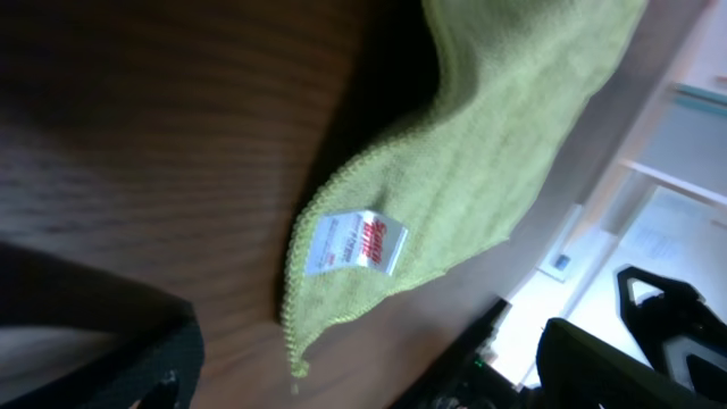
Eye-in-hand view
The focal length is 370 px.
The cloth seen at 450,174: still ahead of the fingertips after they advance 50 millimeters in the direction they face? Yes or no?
yes

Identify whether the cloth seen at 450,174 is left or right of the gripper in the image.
I'd say right.

